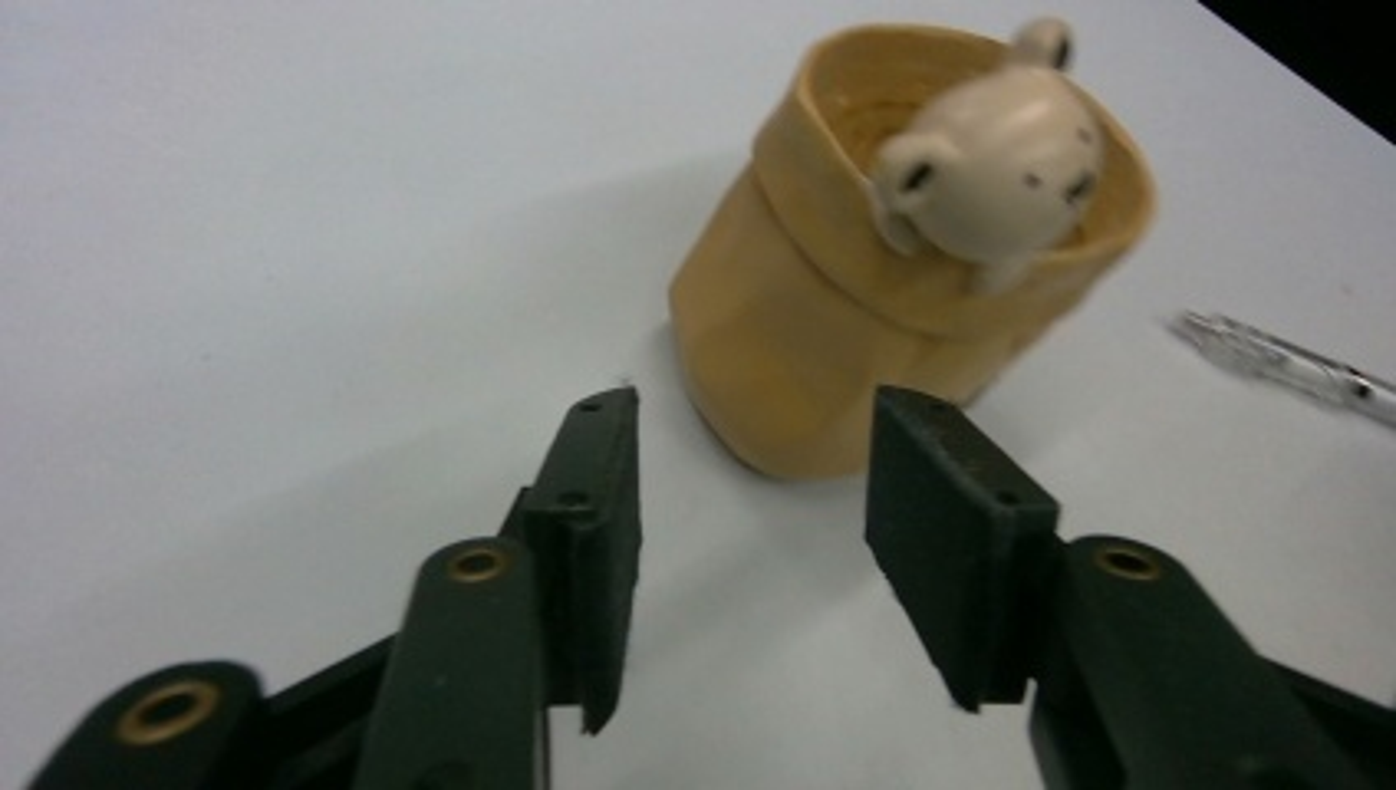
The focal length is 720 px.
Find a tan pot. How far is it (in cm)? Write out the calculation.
Position in the image: (818, 317)
Edge pixels: (764, 125), (1002, 363)
Span in pixels = sqrt((1002 - 764)^2 + (363 - 125)^2) = 337 px
Real span ≈ 6.4 cm
Distance = focal length * real span / span in pixels = 720 * 6.4 / 337 = 13.7 cm
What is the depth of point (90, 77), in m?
0.192
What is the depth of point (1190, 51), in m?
0.384
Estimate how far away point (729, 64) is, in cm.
26.9
